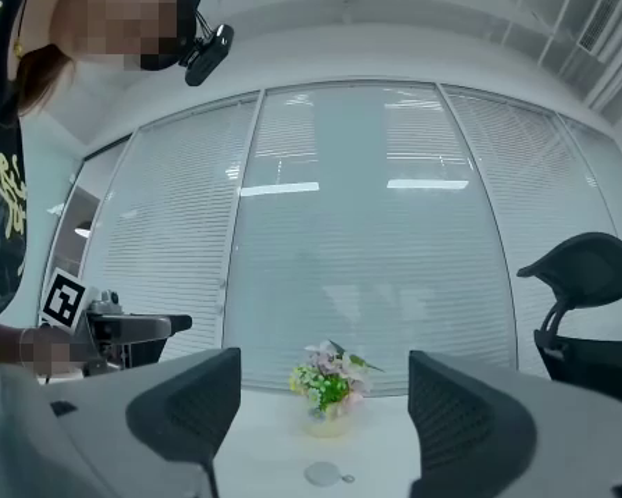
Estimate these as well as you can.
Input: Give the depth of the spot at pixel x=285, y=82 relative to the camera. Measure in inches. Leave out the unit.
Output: 44.6
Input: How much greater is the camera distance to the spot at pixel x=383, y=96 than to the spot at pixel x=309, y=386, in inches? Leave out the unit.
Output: 24.5
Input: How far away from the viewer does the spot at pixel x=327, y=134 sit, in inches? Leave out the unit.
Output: 36.8
